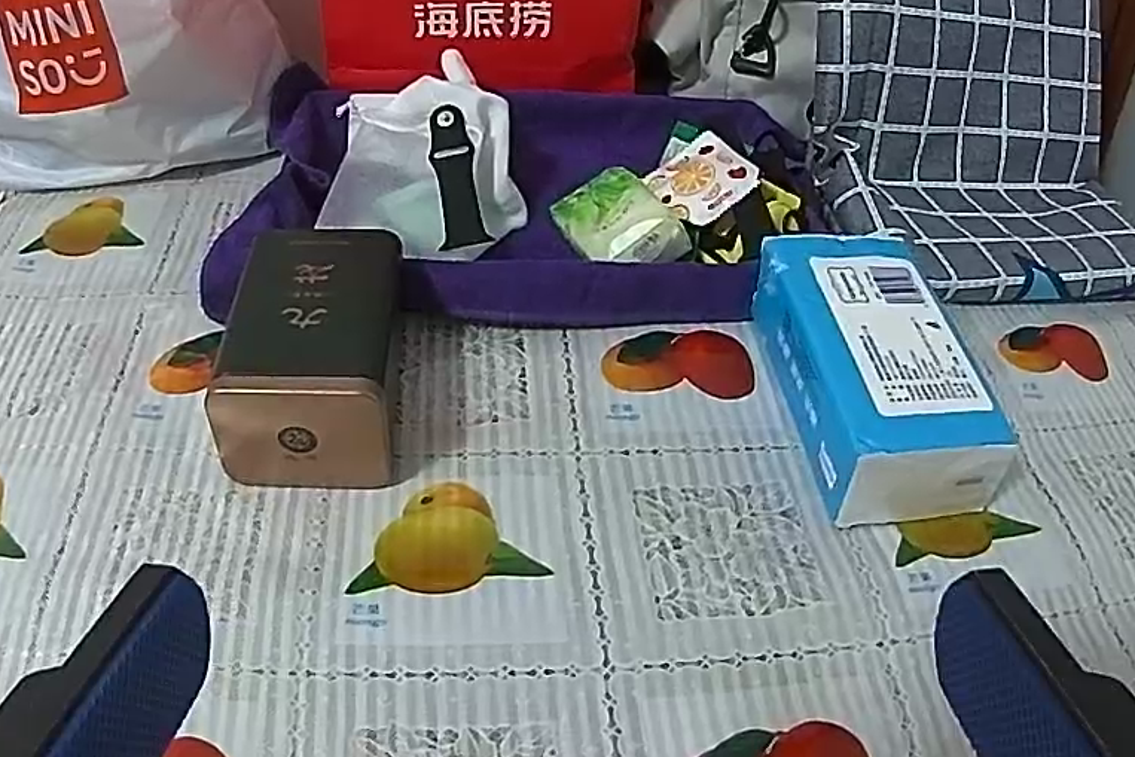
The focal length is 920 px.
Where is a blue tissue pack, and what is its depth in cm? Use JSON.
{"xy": [905, 430], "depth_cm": 38.7}
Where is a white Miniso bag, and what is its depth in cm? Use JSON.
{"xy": [95, 21], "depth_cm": 48.6}
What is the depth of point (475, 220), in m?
0.532
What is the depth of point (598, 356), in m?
0.495
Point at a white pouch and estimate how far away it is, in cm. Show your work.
Pixel: (426, 168)
Endpoints: (346, 130), (510, 174)
Apparent size = √((510 - 346)² + (174 - 130)²) = 170 px
Physical size ≈ 10.6 cm
Depth = focal length × physical size / apparent size = 920 × 10.6 / 170 = 57.4 cm
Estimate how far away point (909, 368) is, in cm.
41.7
